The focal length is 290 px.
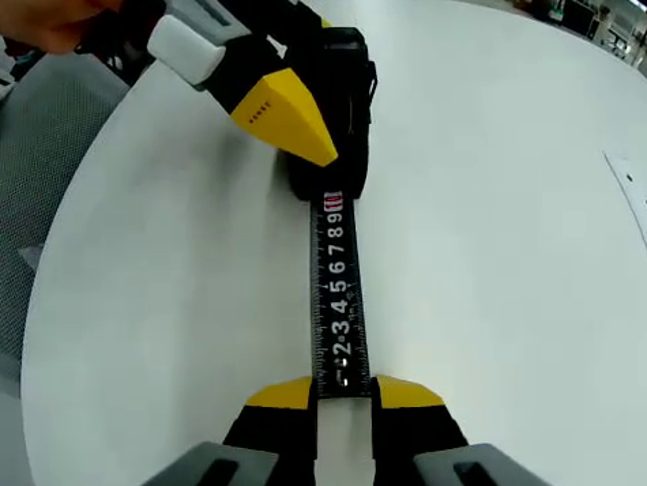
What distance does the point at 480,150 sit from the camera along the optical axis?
177mm

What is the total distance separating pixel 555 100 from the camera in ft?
0.673

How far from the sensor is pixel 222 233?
0.551 ft

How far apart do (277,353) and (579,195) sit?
0.766 ft

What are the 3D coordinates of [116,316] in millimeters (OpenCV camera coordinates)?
(-138, 48, 151)

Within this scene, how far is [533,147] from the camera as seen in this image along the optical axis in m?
0.175

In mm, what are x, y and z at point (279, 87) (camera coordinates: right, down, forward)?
(-18, -59, 99)

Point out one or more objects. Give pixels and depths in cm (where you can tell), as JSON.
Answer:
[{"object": "office chair", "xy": [18, 233]}, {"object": "case", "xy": [333, 109], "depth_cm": 12.1}]

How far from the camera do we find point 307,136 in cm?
11.2

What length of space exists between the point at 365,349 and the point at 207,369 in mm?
83

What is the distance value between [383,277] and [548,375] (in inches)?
4.29

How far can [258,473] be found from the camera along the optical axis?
0.161 ft

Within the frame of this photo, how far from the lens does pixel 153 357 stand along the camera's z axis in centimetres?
13.7

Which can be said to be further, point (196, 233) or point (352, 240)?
point (196, 233)

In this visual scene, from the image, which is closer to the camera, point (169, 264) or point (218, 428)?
point (218, 428)

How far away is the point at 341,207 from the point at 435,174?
6.8cm

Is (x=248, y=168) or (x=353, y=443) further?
(x=248, y=168)

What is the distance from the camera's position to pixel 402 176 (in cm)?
17.2
